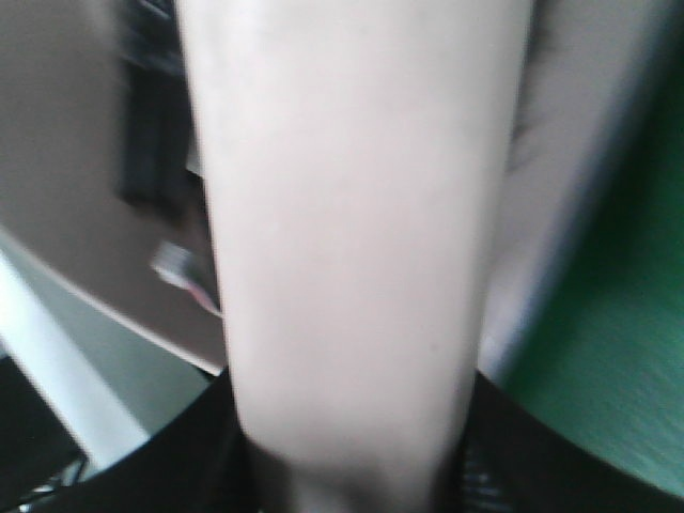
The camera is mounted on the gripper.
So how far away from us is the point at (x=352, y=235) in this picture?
7.0 cm
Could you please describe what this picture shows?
A smooth, pale, elongated object fills the centre of the view close to the camera, with black gripper parts below it and a blurred greyish surface, dark items and a green area behind it.
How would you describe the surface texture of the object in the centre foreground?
Its surface appears smooth and mostly plain, with a few tiny specks.
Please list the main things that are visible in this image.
Pale rounded object, black gripper parts, greyish surface, dark items, green area
